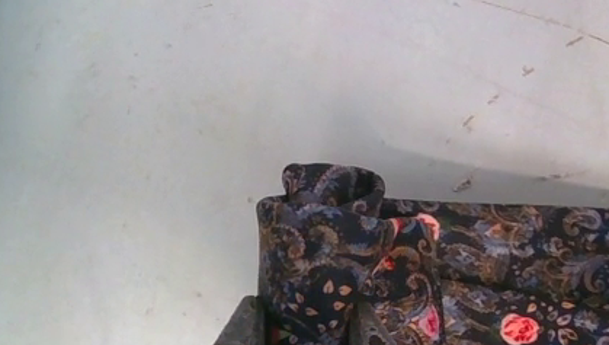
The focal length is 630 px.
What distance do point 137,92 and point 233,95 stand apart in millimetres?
33

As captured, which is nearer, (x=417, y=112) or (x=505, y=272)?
(x=505, y=272)

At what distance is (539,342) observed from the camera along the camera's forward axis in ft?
0.625

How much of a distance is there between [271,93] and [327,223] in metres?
0.102

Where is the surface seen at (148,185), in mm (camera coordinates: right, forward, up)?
(-53, 217, -5)

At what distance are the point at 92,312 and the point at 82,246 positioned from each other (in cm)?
2.3

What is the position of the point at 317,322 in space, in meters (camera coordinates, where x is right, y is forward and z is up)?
(0.003, 0.123, -0.030)

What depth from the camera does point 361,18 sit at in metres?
0.221

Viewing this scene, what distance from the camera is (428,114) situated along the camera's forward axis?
0.717 ft

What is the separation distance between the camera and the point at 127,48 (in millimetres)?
220

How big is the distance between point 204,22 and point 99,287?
9.8 cm

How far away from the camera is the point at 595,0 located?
0.724 ft

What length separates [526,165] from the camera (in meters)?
0.218

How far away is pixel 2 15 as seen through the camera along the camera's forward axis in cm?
22.1

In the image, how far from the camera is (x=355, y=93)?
0.219 m

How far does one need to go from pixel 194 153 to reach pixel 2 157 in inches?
2.58

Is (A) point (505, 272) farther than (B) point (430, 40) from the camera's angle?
No

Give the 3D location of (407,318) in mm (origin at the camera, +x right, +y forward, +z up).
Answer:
(27, 158, -38)

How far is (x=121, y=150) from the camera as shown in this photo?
0.218m

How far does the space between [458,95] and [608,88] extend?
5.3 cm

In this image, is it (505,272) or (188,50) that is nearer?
(505,272)
